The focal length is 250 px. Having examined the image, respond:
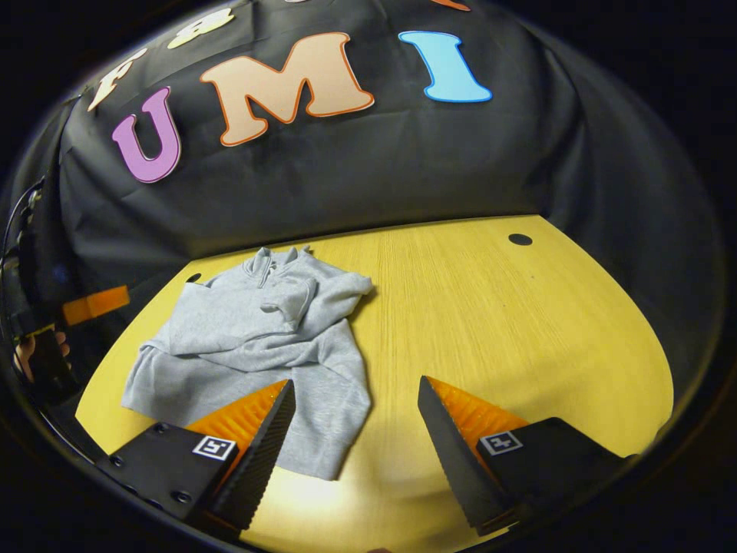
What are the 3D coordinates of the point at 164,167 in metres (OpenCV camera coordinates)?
(-0.539, -0.342, 0.426)

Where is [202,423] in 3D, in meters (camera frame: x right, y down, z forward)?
(-0.074, 0.075, 0.073)

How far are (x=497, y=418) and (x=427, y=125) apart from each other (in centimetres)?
59.2

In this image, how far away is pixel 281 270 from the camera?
48.7 centimetres

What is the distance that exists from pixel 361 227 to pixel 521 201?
17.68 inches

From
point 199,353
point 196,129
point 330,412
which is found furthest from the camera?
point 196,129

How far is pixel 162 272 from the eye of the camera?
0.65m

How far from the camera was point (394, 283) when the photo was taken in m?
0.42

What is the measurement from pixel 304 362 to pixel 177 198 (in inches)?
24.94

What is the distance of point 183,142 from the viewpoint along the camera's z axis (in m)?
0.41

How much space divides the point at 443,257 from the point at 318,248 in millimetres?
301

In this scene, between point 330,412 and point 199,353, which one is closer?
point 330,412

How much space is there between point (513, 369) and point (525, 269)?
0.760 ft

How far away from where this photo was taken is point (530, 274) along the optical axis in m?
0.37

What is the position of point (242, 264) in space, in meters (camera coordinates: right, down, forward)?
(-0.308, -0.035, 0.548)

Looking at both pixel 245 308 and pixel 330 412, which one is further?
pixel 245 308

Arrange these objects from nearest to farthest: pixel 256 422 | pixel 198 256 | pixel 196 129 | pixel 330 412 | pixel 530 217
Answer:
pixel 256 422, pixel 330 412, pixel 196 129, pixel 530 217, pixel 198 256

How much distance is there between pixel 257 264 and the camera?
0.53 metres

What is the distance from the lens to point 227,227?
1.977ft

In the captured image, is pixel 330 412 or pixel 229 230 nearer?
pixel 330 412

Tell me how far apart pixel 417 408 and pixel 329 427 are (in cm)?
9.6

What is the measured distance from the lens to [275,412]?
0.323 ft

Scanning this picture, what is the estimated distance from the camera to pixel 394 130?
46.0 cm
